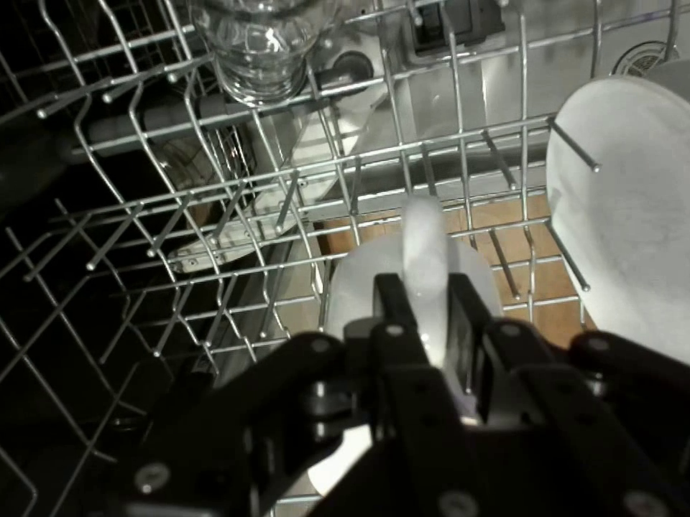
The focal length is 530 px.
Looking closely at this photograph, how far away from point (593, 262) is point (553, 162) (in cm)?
7.5

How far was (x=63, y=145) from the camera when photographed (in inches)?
14.19

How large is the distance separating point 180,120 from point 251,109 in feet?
0.171

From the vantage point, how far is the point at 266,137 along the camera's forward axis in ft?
1.145

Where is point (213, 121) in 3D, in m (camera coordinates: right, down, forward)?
(-0.087, -0.090, 0.346)

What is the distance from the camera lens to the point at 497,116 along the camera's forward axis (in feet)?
2.519

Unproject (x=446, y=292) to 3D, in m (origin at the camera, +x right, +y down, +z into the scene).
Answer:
(0.032, 0.011, 0.167)

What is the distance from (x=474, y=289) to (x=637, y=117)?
0.558ft

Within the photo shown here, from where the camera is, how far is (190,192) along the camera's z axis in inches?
14.91

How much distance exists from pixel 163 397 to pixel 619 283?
1.292 ft

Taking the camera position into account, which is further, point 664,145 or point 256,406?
point 664,145

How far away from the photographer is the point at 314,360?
114 mm

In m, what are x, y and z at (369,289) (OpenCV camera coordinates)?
(0.008, 0.011, 0.186)

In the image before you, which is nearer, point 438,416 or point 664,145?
point 438,416

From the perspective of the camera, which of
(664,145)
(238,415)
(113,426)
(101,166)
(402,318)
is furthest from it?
(113,426)

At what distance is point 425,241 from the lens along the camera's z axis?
6.72 inches

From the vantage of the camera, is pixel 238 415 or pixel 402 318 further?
pixel 402 318

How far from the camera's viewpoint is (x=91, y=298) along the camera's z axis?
448 mm

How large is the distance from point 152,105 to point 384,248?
248mm

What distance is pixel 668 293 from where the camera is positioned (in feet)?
0.990

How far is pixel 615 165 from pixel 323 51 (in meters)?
0.199

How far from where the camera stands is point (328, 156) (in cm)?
40.5

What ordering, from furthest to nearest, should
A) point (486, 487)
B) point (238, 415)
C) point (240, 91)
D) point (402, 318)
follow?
point (240, 91)
point (402, 318)
point (238, 415)
point (486, 487)
